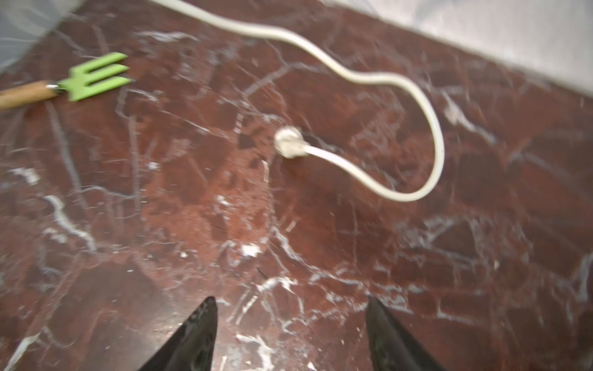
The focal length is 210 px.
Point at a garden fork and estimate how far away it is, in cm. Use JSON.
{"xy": [96, 76], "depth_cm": 33.3}
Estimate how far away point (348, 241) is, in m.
0.229
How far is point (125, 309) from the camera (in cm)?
23.0
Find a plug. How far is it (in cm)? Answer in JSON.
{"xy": [289, 146], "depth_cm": 25.7}
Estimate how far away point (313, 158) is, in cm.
26.1
